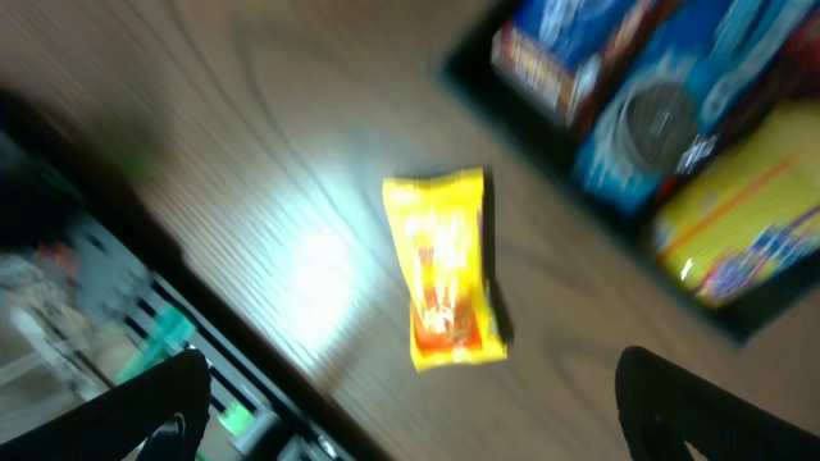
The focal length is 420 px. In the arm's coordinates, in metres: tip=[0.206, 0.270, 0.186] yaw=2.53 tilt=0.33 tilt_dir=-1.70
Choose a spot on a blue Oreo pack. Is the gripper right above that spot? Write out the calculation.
Blue Oreo pack: pixel (707, 55)
Where the gripper would land: (450, 246)
Gap right in the image ≈ 0.115 m
Gap up in the image ≈ 0.099 m
Image right, in the arm's axes = (cos(yaw), sin(yaw)) = (cos(2.53), sin(2.53)) = (-0.819, 0.574)
Image up, in the arm's axes = (-sin(yaw), cos(yaw)) = (-0.574, -0.819)
Move = gap right × image right + gap up × image up = 0.115 × (-0.819, 0.574) + 0.099 × (-0.574, -0.819) = (-0.151, -0.015) m
Goal = tip + move = (0.206, 0.270) + (-0.151, -0.015) = (0.055, 0.255) m
Distance to move = √((-0.151)² + (-0.015)²) = 0.152 m
Lined up (within 0.02 m)? 0.152 ≥ 0.02, so no
